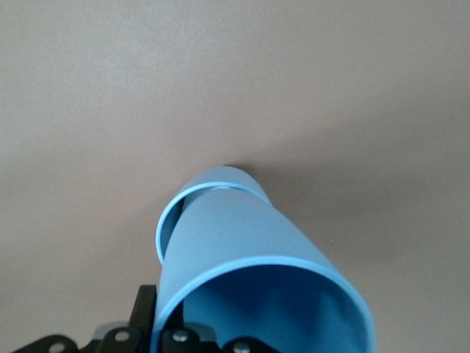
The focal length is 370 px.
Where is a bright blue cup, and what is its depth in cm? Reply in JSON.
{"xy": [283, 282], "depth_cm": 19.2}
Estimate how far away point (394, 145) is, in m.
0.298
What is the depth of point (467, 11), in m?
0.270
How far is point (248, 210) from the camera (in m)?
0.169
